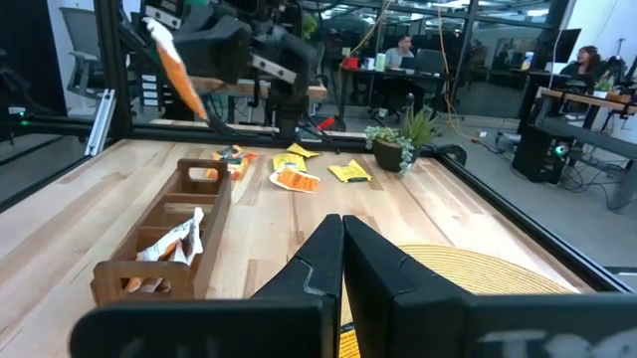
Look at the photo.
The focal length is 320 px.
Operator: Is the surface at (x=583, y=82) nearer the camera than the surface at (x=279, y=213) is? Reply YES or NO.
Robot: NO
Operator: depth from camera for the surface at (x=629, y=201)
(Unit: metres) Roughly is fine.
Robot: 2.7
Operator: Distance of the surface at (x=348, y=51) from the lens (metres)? Roughly is fine.
Robot: 4.3
Operator: What distance separates the surface at (x=282, y=84) from the camera (metres)? Roughly is fine.
Robot: 0.3
Operator: Estimate depth: the surface at (x=398, y=56). (Unit: metres) Roughly is fine.
Robot: 4.3
Operator: How far off is the surface at (x=629, y=201) from the surface at (x=398, y=56) (metres)? Roughly is fine.
Robot: 2.8
Operator: how far the surface at (x=348, y=51) from the surface at (x=358, y=248)
(Unit: metres) Roughly is fine.
Robot: 4.6
